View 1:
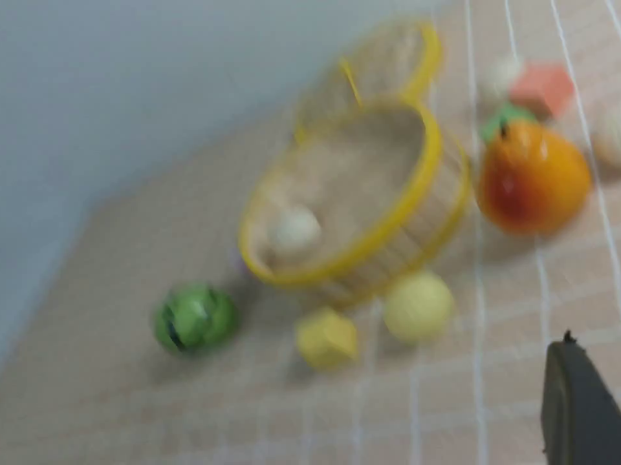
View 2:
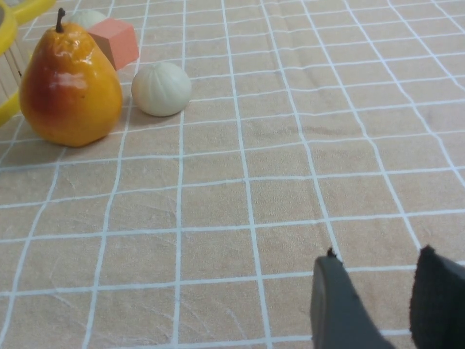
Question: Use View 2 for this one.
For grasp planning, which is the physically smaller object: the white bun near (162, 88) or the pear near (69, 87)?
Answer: The white bun

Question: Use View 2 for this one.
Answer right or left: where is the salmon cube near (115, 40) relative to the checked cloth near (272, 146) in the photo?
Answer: Left

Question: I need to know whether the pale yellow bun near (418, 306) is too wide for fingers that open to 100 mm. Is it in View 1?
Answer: No

